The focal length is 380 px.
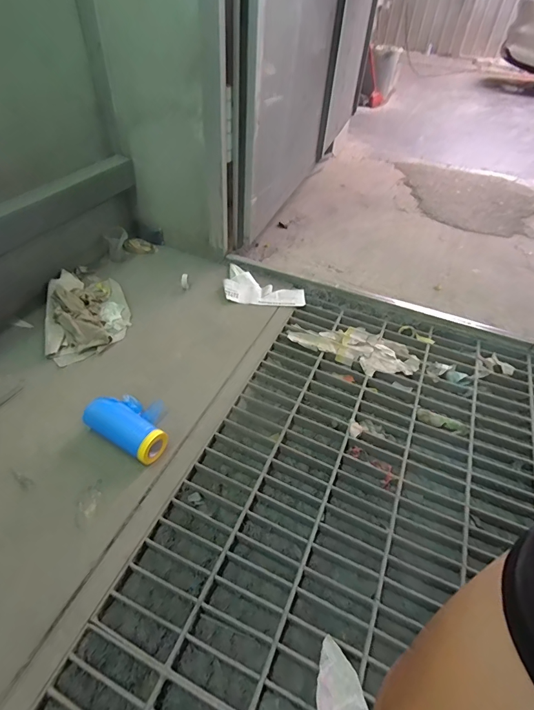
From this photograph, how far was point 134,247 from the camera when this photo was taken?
3.966ft

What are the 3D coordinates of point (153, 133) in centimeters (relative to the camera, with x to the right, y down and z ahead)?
(-29.8, -58.1, 99.4)

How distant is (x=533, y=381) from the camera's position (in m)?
0.936

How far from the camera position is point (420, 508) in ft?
2.373

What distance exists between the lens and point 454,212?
1.855m

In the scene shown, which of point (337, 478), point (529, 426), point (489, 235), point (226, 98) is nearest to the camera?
point (337, 478)

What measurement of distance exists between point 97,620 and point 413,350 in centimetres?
87.4

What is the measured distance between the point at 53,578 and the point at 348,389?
0.681 m

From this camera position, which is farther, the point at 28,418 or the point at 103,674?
the point at 28,418

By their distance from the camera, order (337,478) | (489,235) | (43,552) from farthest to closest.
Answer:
(489,235) > (337,478) > (43,552)

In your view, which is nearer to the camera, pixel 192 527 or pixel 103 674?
pixel 103 674

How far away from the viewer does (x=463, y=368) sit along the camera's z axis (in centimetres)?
96.8

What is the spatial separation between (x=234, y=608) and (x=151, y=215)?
105.5cm

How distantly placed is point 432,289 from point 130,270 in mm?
944

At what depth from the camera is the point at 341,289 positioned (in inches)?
43.68

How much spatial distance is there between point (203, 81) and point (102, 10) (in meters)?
0.249

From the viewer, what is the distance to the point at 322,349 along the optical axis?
98.4 cm

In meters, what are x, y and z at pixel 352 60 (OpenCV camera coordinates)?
(0.404, -1.404, 1.820)

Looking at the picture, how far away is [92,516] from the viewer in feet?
2.136

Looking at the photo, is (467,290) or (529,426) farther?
(467,290)

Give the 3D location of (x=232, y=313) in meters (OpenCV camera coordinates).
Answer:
(-0.095, -0.114, 1.047)

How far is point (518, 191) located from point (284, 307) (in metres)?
1.919

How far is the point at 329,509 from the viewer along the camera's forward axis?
0.724 m
